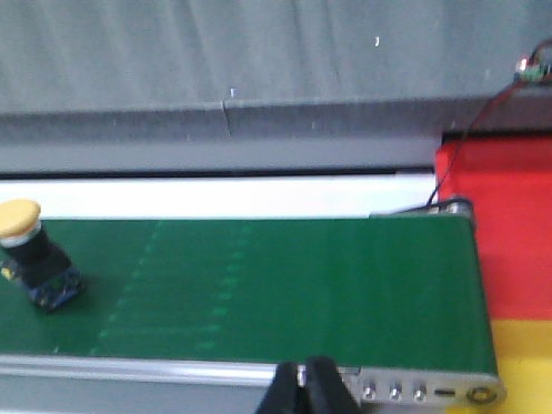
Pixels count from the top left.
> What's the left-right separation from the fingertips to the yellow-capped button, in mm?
Left: 194mm
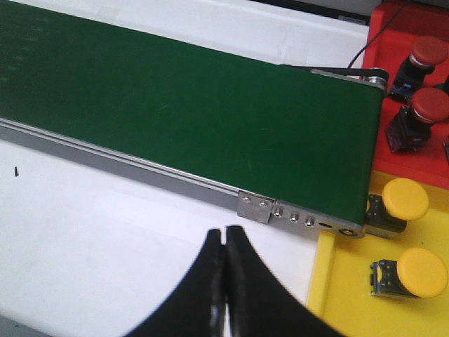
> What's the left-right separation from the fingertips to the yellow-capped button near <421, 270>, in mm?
Right: 151mm
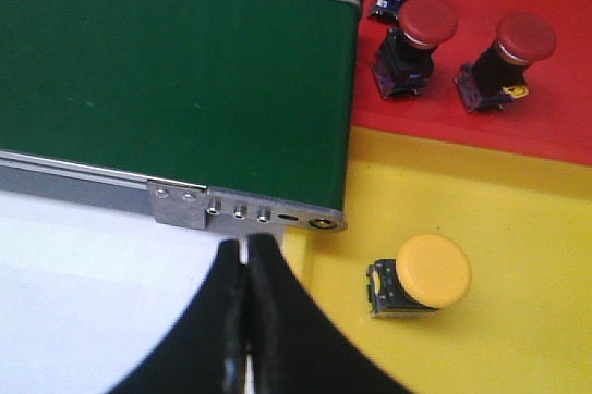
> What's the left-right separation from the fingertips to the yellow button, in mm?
Right: 94mm
